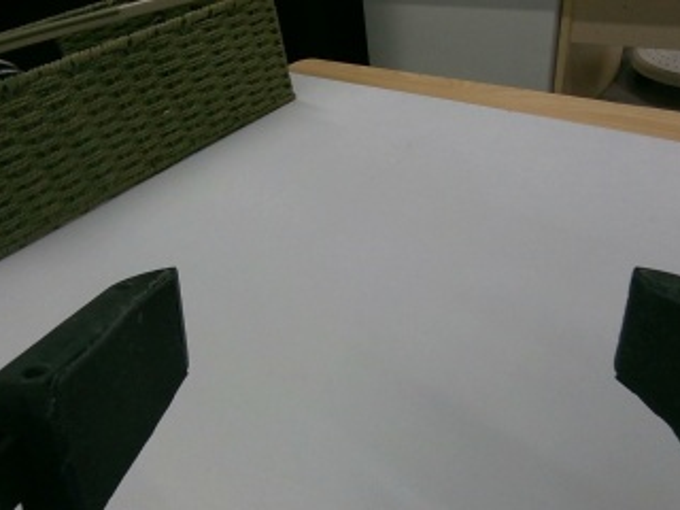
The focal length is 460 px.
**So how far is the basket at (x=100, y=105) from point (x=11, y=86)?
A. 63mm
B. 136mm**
A.

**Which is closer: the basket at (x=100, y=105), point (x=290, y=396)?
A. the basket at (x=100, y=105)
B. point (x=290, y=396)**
B.

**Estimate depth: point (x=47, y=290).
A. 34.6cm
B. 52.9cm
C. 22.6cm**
A.

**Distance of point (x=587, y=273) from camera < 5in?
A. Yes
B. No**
B.

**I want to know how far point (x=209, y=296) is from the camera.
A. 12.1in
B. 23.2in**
A.

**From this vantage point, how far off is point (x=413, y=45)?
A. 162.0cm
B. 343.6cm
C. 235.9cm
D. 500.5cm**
A.

